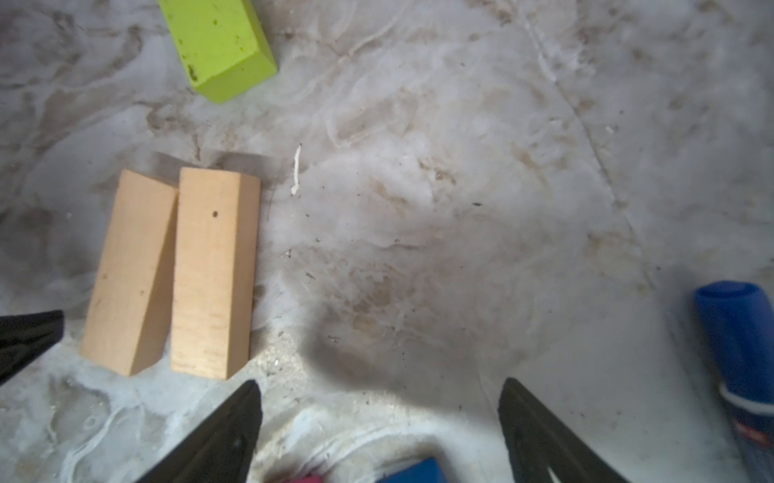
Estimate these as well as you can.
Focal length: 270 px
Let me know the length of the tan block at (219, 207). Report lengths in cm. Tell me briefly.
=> Estimated 7.4 centimetres.
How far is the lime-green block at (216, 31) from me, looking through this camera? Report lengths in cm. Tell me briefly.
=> 9.8 centimetres.
